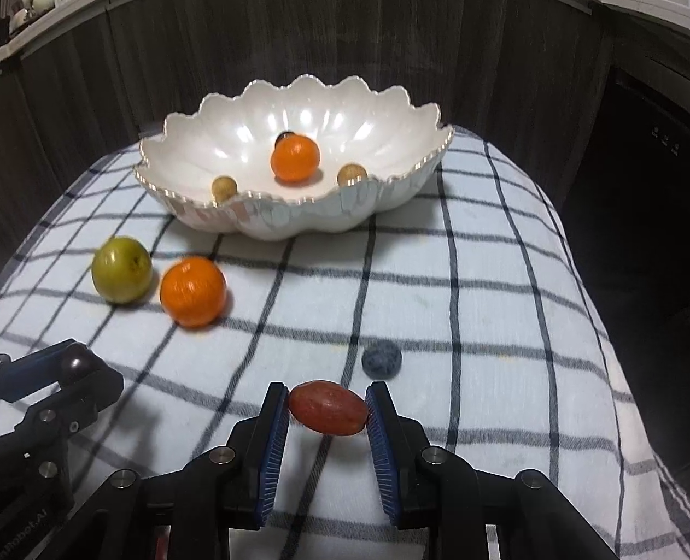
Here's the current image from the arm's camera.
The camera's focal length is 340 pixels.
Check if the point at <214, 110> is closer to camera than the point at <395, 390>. no
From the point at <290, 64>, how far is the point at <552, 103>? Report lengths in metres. 0.51
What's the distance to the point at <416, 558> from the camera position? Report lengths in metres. 0.11
